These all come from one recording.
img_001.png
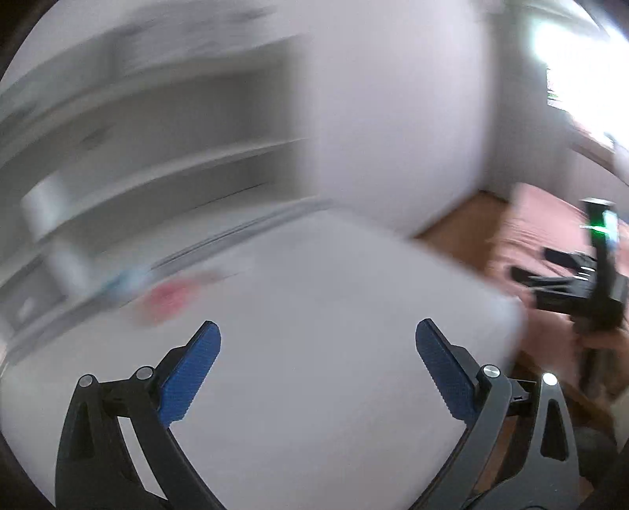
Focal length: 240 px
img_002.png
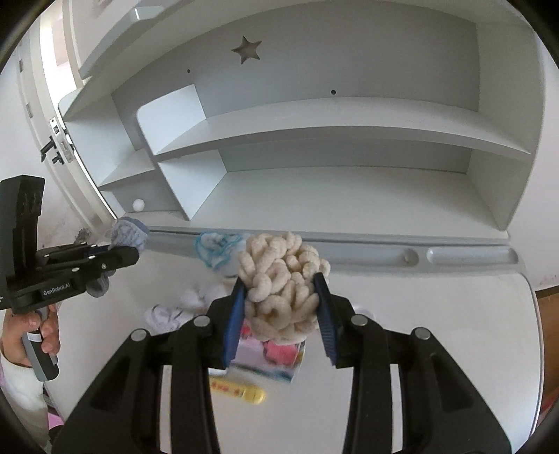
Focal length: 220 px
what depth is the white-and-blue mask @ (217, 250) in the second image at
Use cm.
The camera is 22.2 cm from the white-and-blue mask @ (217, 250) in the second image.
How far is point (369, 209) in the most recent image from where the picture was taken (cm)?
Maybe 26.6 cm.
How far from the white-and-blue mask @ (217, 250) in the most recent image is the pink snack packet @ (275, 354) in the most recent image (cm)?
It comes to 12.2 cm.
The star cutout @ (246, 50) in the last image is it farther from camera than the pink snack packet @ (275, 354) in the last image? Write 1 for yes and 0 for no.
1
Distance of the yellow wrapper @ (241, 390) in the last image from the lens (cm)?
Around 14.5 cm.
